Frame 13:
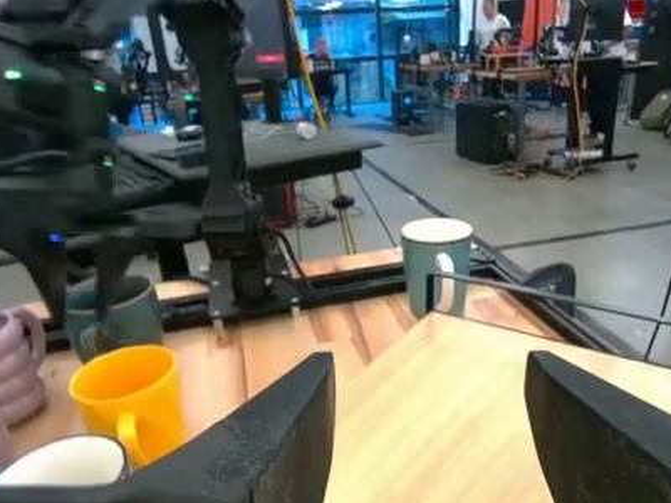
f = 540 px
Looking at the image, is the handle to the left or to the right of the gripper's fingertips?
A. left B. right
A.
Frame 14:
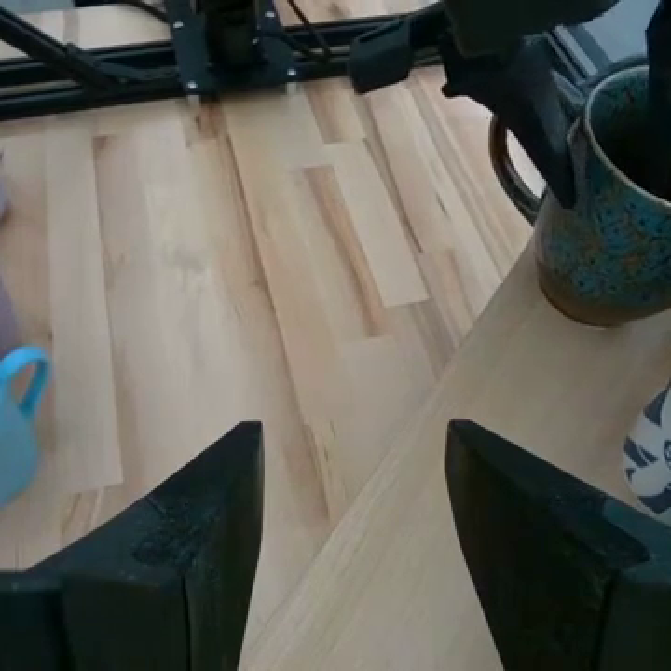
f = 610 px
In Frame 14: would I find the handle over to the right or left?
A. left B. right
A.
